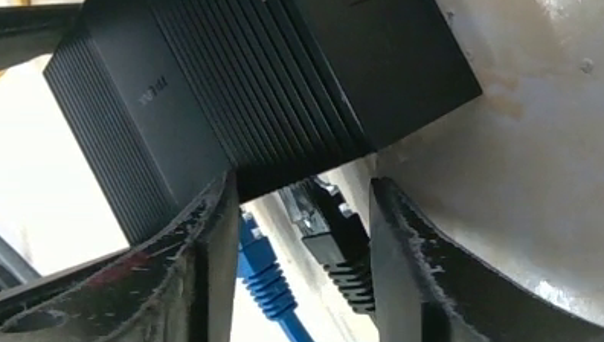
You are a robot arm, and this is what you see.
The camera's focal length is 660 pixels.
depth reading for the surface at column 200, row 170: 158 millimetres
estimated depth of the surface at column 165, row 219: 185 millimetres
the surface at column 147, row 327 camera depth: 73 millimetres
